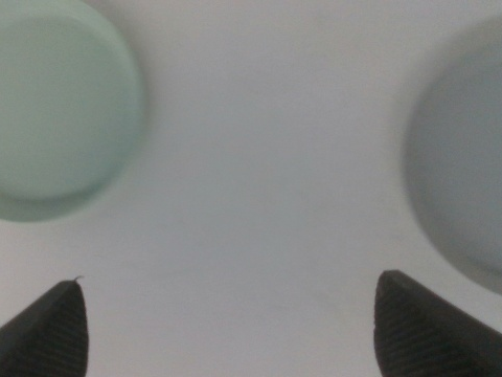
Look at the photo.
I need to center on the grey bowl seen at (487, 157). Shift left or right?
right
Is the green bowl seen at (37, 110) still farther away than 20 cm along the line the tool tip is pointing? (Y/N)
Y
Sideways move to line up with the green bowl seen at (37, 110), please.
left 15.3 cm
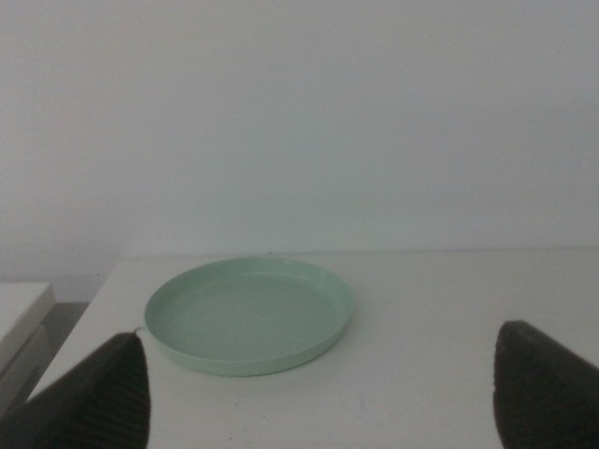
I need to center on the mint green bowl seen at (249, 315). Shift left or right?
left
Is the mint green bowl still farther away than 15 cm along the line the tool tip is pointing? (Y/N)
Y
